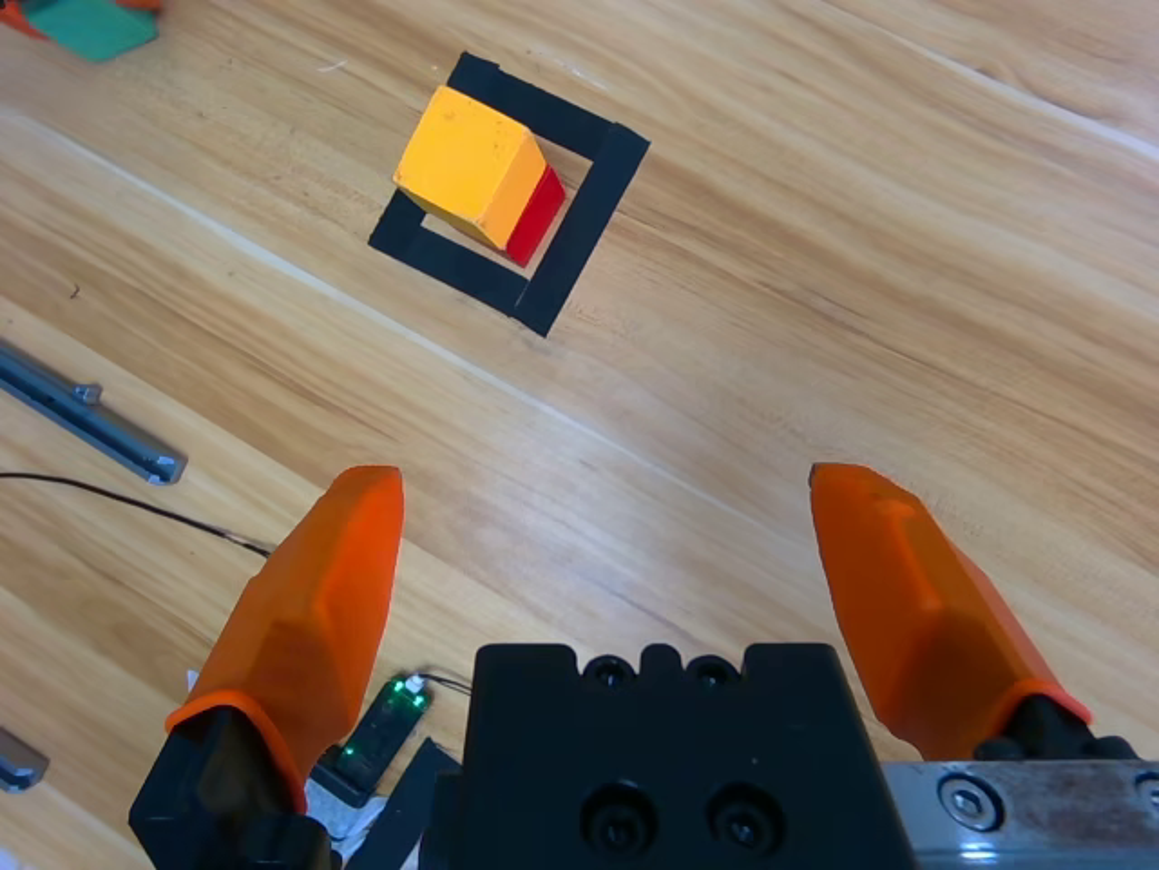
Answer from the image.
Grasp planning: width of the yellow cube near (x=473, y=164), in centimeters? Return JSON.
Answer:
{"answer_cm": 5.0}
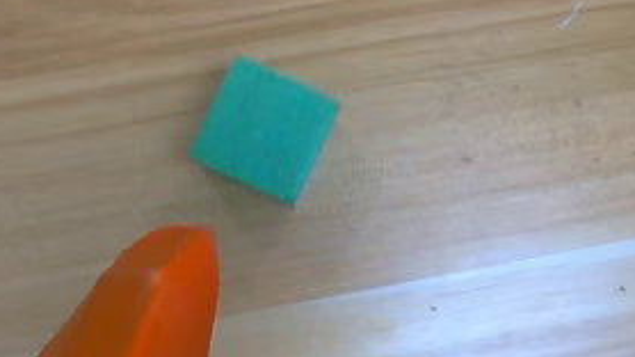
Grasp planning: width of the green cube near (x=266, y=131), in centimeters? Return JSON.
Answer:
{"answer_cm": 4.0}
